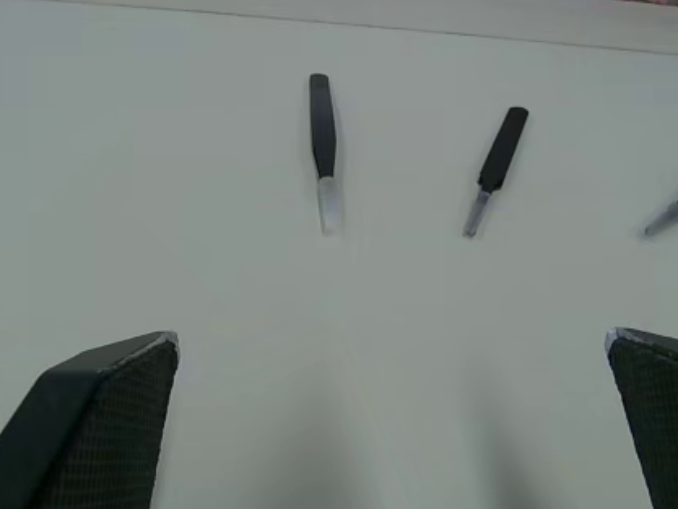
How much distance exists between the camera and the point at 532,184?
0.240 metres

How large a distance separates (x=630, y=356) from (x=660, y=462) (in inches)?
0.64

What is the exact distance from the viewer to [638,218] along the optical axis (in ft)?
0.741

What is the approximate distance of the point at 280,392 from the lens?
0.152 m

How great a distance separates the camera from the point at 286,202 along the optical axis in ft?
0.721

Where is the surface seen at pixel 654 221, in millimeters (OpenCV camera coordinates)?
(110, -11, 224)

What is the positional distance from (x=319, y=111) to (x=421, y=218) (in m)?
0.066

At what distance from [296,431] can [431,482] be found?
3.2 cm

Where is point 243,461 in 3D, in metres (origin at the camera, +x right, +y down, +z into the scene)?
(-0.021, 0.044, 0.135)

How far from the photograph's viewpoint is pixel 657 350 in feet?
0.288

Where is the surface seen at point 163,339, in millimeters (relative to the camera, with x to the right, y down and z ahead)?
(-27, 13, 97)

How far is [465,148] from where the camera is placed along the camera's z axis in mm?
258

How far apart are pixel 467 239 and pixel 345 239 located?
0.040 metres

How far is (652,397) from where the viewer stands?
89mm

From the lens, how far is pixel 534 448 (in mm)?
143

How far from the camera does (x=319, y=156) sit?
0.229 meters
